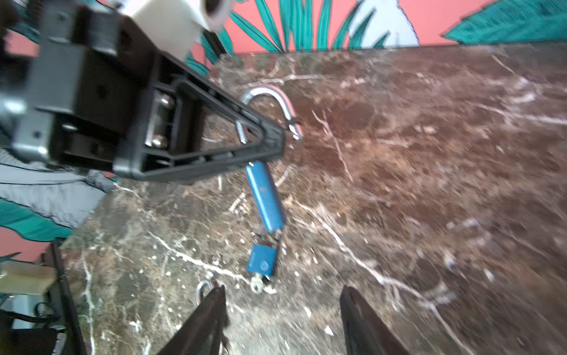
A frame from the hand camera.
Work out how far the slim blue metal padlock @ <265, 197> is from the camera's viewpoint.
1. 6.3 centimetres
2. 12.0 centimetres
2
I'd like to know the distance between the slim blue metal padlock @ <265, 197> and the point at <108, 206>.
1. 58.8 centimetres
2. 117.7 centimetres
3. 235.5 centimetres
1
Of the two, the brown marble tabletop @ <430, 184> and the point at <474, 56>, which is closest to the camera?
1. the brown marble tabletop @ <430, 184>
2. the point at <474, 56>
1
How far back from the lens is the point at <189, 139>?
1. 23.8 centimetres
2. 12.7 centimetres
2
What is the distance between the camera and the point at <108, 206>?
1. 26.2 centimetres
2. 51.1 centimetres
3. 13.4 centimetres
2
